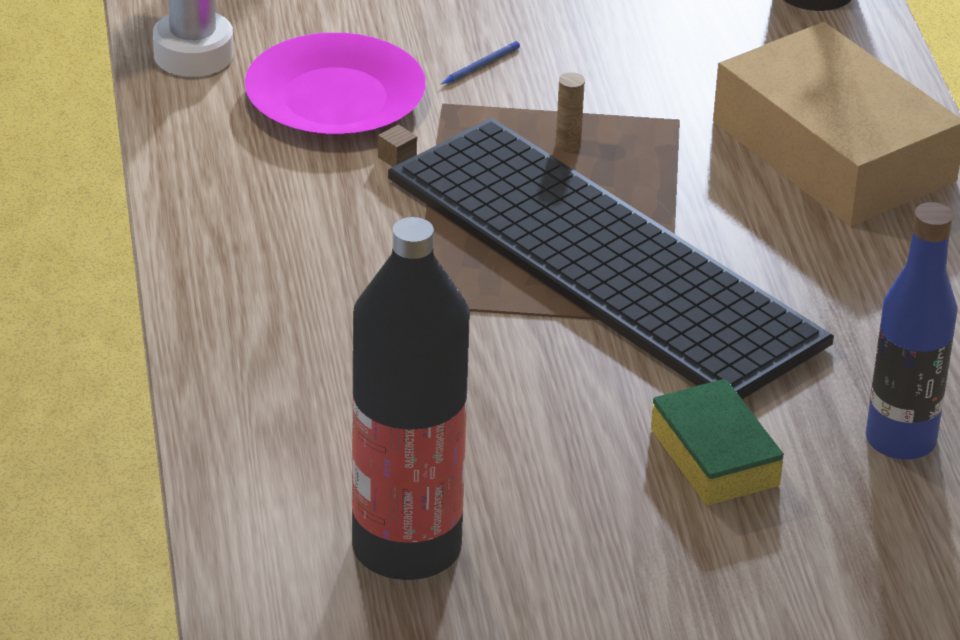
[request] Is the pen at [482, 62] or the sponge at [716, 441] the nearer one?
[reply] The sponge.
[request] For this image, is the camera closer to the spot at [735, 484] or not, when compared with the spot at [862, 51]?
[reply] Yes.
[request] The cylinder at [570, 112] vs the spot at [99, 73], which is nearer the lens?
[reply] The cylinder at [570, 112].
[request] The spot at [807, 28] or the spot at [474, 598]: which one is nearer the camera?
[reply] The spot at [474, 598].
